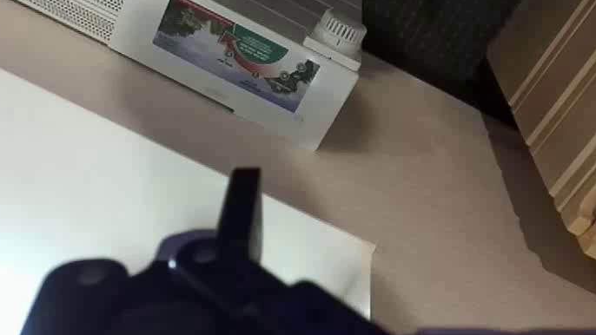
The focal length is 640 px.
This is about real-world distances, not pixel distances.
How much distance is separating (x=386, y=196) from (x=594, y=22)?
1.424ft

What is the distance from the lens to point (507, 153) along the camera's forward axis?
1264 millimetres

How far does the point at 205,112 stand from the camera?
81.5cm

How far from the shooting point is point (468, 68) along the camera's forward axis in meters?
1.438

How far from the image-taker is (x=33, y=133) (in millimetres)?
665

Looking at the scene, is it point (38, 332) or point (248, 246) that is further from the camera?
point (248, 246)

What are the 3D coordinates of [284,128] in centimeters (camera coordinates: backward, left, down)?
(-85.6, 1.8, -5.4)

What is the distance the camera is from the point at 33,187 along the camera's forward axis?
2.286ft

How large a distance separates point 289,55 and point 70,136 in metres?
0.284

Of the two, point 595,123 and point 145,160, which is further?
point 595,123

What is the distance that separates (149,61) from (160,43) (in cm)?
2.9

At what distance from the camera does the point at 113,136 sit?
0.672 m

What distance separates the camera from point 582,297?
0.900 m

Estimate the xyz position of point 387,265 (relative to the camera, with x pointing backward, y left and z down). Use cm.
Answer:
(-74.6, -10.4, 11.2)

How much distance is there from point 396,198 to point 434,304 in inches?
7.57

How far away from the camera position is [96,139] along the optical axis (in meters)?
0.674

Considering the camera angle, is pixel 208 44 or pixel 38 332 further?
pixel 208 44
